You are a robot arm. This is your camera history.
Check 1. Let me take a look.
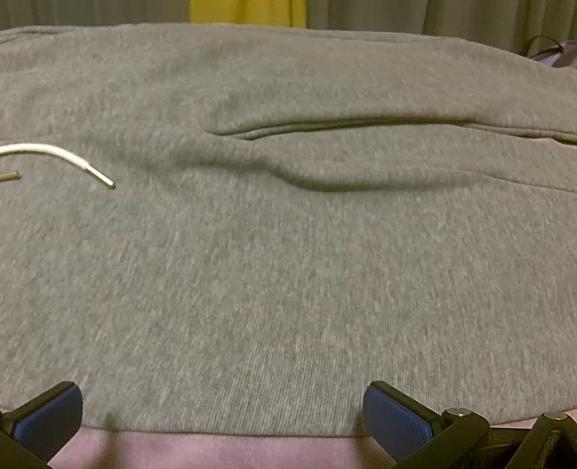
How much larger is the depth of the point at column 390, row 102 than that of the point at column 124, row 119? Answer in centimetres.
The point at column 390, row 102 sits 6.5cm further back.
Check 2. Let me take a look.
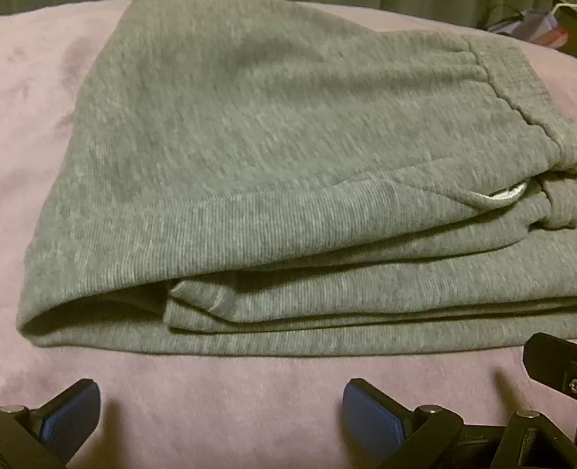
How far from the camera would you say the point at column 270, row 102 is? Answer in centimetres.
26.5cm.
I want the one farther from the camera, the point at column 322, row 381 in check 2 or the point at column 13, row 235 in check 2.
I think the point at column 13, row 235 in check 2.
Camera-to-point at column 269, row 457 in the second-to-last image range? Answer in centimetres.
Maybe 18.4cm.
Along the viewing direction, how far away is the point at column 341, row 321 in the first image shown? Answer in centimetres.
Roughly 23.6cm from the viewpoint.
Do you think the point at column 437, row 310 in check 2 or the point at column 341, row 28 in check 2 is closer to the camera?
The point at column 437, row 310 in check 2 sits closer.
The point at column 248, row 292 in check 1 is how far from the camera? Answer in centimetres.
Roughly 24.3cm.
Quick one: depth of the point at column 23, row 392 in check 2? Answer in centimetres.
Close to 15.6cm.
